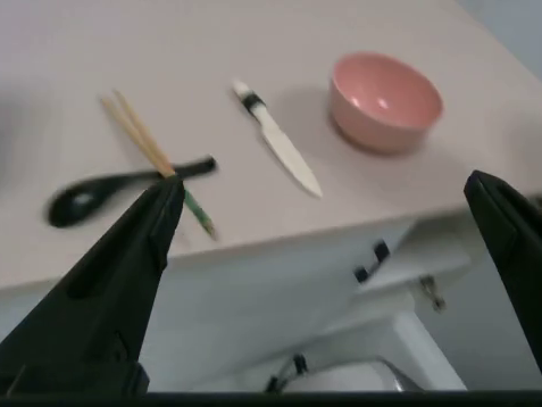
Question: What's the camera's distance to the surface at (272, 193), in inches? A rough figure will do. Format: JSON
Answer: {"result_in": 16}

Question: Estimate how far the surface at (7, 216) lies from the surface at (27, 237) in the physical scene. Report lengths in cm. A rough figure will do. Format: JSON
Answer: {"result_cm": 3}

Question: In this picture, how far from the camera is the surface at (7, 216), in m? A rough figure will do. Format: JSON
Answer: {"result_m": 0.35}

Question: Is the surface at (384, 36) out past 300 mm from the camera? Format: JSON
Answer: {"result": true}

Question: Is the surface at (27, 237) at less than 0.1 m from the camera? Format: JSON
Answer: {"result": false}

